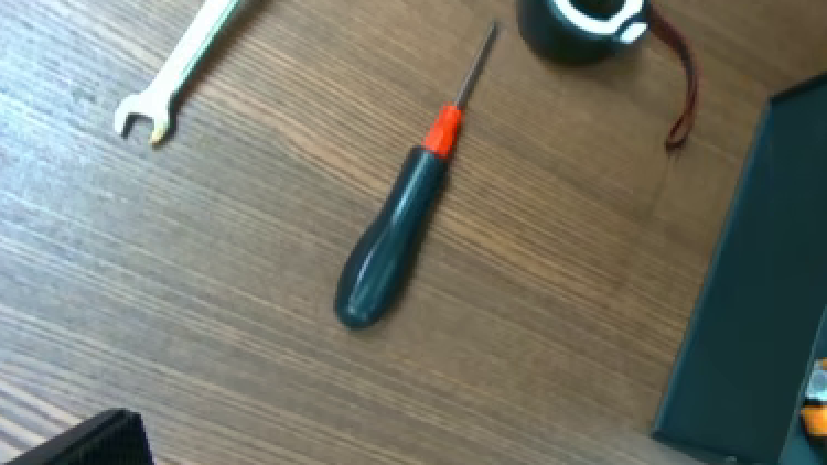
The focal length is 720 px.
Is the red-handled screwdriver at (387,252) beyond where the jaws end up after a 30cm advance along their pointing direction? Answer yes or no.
No
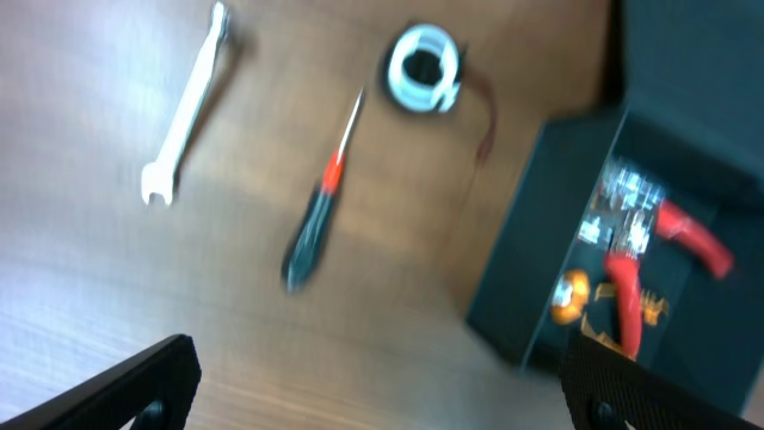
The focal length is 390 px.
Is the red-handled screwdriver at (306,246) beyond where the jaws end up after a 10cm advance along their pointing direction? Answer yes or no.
Yes
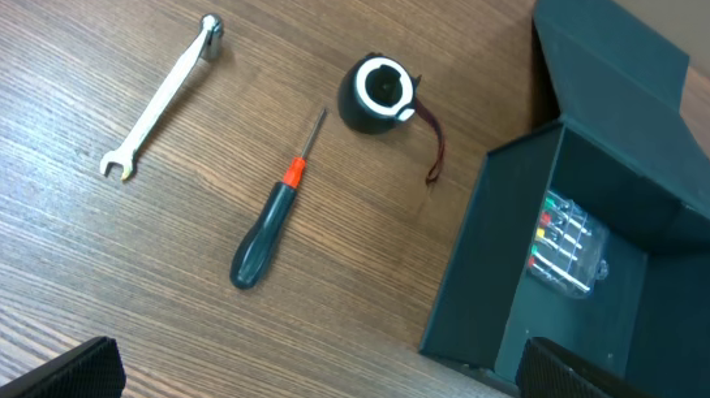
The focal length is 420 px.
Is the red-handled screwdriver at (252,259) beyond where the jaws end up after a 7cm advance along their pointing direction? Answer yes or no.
Yes
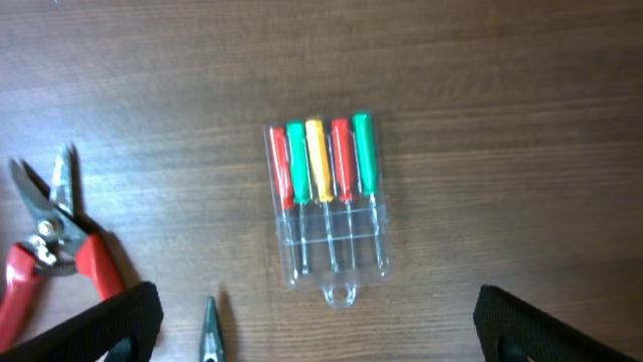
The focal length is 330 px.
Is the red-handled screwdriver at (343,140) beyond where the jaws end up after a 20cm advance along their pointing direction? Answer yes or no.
No
